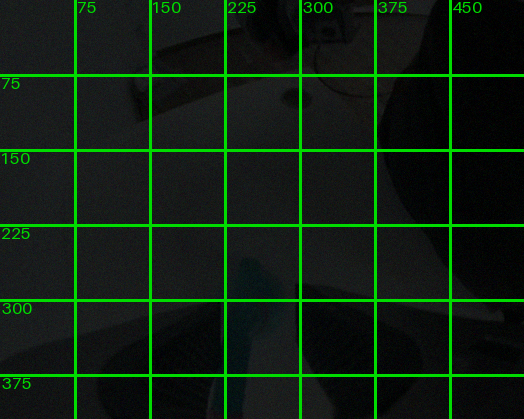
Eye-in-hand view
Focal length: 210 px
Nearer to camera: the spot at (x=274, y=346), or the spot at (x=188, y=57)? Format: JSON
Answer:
{"result": "spot at (x=274, y=346)"}
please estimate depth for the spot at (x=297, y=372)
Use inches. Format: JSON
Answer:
{"result_in": 9.4}
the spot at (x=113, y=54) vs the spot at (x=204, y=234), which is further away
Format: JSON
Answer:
{"result": "spot at (x=113, y=54)"}
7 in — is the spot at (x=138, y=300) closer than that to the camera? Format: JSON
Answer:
{"result": false}
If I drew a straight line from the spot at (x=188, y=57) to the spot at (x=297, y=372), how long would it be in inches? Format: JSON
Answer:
{"result_in": 87.6}
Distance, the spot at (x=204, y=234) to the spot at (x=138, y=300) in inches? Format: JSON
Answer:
{"result_in": 5.5}
